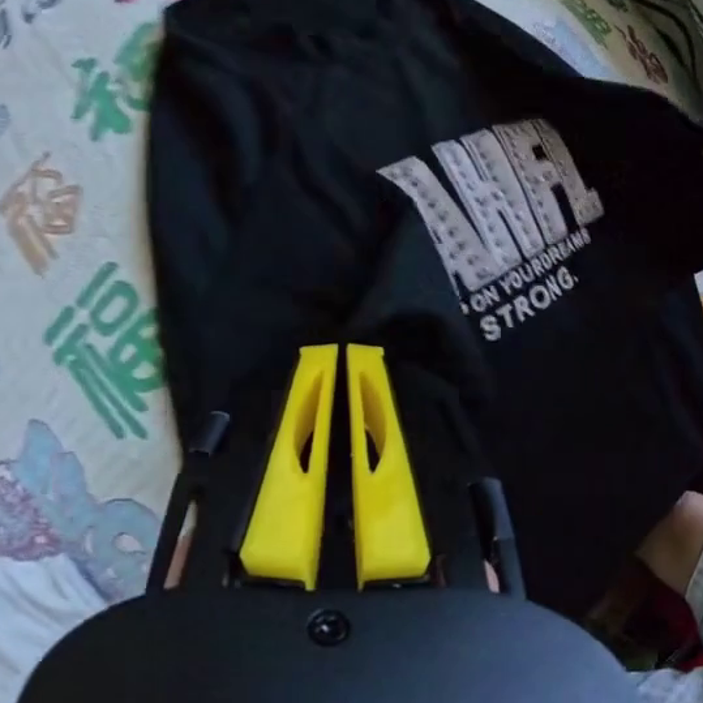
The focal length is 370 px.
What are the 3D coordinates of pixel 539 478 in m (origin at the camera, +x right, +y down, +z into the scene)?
(0.207, 0.140, 0.360)

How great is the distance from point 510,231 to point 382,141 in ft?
0.50

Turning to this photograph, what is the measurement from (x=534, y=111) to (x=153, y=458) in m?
0.53

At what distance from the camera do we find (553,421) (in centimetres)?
35.7

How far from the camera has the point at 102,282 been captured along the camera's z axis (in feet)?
0.90

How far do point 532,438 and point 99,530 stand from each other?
450 millimetres

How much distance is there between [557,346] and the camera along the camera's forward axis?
351mm

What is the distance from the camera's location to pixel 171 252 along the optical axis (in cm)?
27.2

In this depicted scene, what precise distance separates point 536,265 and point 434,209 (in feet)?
0.40

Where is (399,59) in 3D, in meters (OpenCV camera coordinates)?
(0.051, -0.294, 0.296)

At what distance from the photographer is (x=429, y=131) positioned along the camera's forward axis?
0.31m

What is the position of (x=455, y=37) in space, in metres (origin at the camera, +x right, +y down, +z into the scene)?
(0.118, -0.346, 0.303)

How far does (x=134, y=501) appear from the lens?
11.41 inches

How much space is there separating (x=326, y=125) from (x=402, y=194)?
0.306 feet

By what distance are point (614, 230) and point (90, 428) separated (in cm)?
60.6

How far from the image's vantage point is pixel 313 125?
0.29 metres

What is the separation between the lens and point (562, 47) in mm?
364

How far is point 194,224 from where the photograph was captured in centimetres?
27.3
